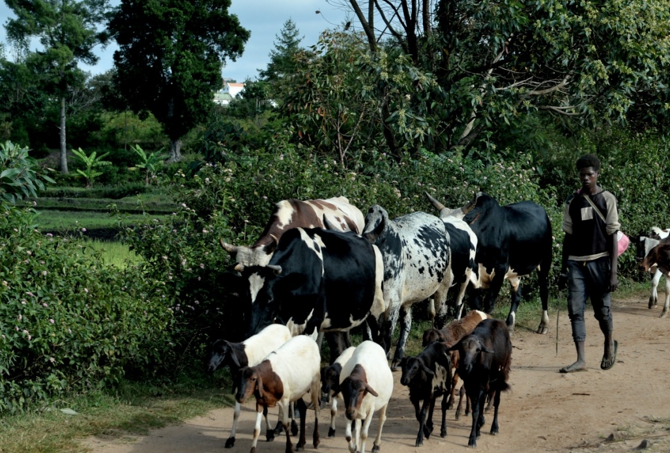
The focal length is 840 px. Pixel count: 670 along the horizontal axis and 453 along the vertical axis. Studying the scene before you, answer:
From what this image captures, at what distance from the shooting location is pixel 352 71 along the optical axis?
1333 centimetres

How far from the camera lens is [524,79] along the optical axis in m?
15.1

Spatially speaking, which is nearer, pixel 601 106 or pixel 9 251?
pixel 9 251

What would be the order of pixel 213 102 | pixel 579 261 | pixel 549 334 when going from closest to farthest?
pixel 579 261
pixel 549 334
pixel 213 102

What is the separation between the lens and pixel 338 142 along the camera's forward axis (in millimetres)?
13104

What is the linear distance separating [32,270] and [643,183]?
1122cm

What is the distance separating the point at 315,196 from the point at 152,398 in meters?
3.47

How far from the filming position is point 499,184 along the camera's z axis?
12.3 m

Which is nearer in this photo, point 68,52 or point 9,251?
point 9,251

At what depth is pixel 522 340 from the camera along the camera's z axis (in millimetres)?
10408

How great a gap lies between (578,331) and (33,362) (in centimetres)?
508

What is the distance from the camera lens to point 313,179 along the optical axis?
1008 cm

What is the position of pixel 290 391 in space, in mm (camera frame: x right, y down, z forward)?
(-316, 1169, 5971)

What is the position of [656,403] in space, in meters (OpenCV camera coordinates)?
(2.74, 1.51, 7.12)

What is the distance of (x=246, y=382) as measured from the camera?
565 centimetres

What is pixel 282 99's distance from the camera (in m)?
14.2

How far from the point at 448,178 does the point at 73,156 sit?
40.0m

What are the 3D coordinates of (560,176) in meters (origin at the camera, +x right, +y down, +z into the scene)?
(4.32, -0.95, 15.98)

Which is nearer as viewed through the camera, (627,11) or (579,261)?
(579,261)

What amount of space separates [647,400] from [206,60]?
128 ft

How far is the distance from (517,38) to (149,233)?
887 centimetres

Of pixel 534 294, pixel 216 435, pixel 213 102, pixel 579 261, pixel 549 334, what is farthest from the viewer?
pixel 213 102

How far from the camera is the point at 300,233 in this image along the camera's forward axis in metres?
7.49
